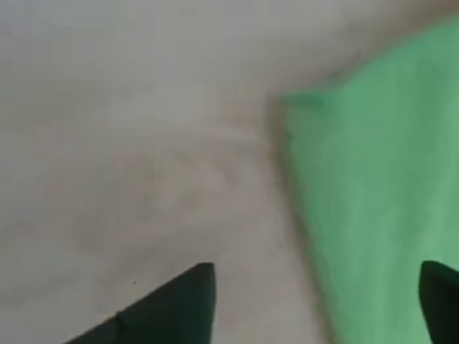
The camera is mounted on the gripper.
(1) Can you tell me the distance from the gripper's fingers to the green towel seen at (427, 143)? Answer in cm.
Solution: Approximately 11.3 cm.
